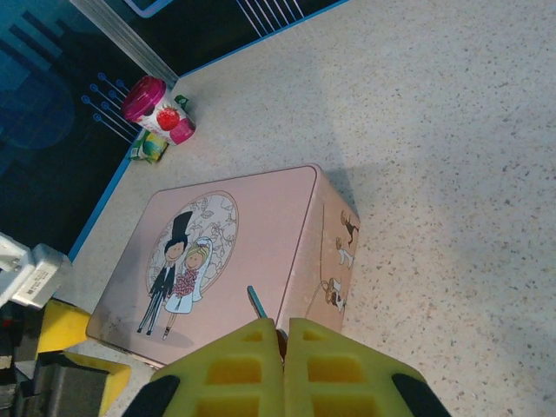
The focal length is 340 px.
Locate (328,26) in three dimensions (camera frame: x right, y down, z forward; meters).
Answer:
(0.082, -0.308, 0.561)

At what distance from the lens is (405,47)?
42.1cm

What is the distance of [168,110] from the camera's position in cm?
59.5

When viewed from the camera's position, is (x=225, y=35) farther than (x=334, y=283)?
Yes

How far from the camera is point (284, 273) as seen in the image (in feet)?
0.770

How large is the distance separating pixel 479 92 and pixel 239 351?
1.158 feet

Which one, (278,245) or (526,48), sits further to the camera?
(526,48)

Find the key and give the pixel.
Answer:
(257,302)

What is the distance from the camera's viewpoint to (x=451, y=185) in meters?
0.292

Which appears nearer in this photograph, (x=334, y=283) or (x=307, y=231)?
(x=307, y=231)

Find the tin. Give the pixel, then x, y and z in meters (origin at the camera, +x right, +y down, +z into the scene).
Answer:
[234,252], at (-0.036, 0.033, 0.275)

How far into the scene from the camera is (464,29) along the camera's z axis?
14.92 inches

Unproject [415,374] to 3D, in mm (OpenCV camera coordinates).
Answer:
(25, 30, 63)

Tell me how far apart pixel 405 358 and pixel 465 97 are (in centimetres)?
25.2

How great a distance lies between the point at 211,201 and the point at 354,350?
0.276 m

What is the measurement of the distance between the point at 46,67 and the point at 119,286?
0.607 m

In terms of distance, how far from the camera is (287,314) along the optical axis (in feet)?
0.728

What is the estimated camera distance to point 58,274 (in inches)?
10.33

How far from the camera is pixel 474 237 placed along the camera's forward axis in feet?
0.849
